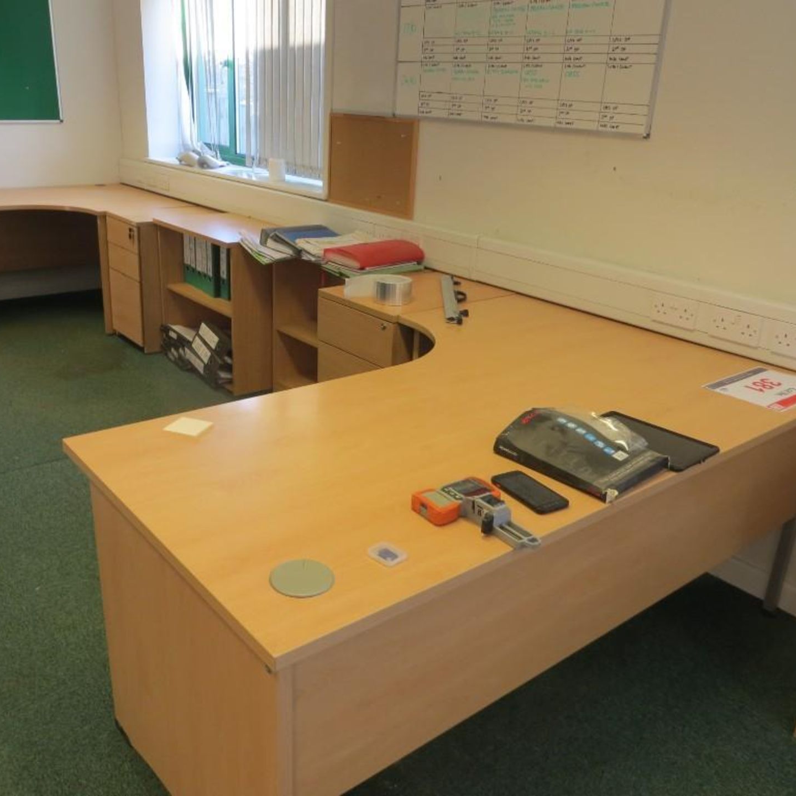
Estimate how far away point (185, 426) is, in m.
1.62
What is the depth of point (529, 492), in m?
1.37
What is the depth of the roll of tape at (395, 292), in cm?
258.8
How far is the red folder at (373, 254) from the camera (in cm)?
291.8
